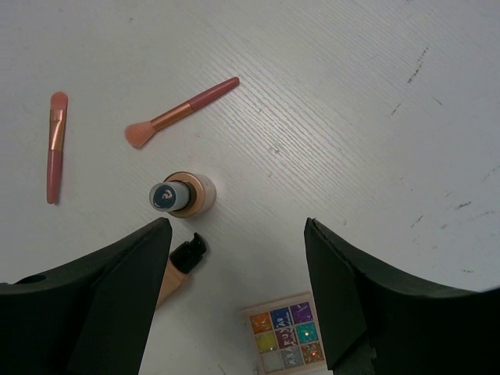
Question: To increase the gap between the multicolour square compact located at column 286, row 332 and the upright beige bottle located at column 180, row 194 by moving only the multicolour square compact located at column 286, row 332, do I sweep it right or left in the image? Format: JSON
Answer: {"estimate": "right"}

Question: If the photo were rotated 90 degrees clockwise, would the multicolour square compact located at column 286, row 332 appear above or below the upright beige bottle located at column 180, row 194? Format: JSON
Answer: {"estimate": "below"}

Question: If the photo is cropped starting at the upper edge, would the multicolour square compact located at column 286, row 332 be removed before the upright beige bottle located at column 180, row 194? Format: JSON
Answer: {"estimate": "no"}

